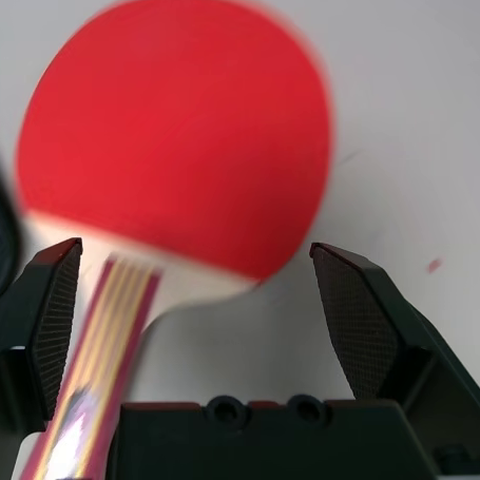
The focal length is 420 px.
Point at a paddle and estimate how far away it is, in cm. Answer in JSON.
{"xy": [172, 133], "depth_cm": 22.5}
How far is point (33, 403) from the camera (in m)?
0.088
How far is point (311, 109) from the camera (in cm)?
22.4
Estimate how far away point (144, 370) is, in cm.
20.5
